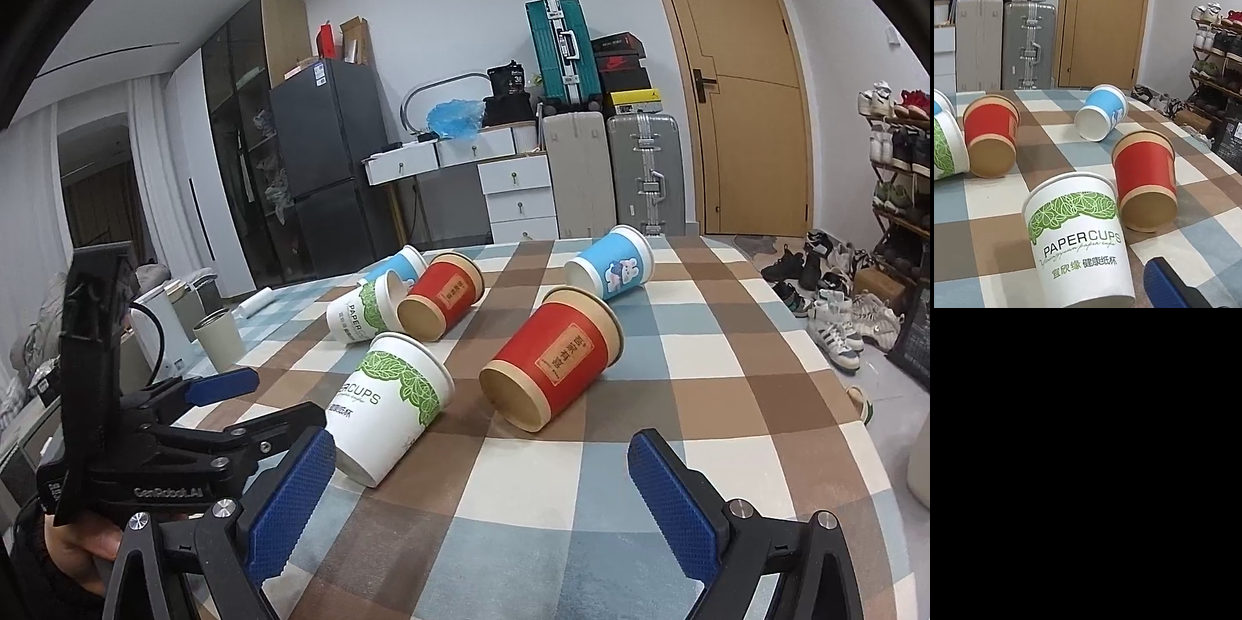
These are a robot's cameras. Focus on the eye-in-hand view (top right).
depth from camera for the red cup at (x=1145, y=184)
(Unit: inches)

8.7in

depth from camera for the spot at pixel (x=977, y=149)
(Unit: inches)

9.7in

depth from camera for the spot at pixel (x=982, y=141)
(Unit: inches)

9.6in

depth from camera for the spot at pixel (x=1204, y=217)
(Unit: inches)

11.1in

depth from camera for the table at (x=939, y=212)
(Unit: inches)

8.3in

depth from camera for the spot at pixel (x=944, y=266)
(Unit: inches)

6.4in

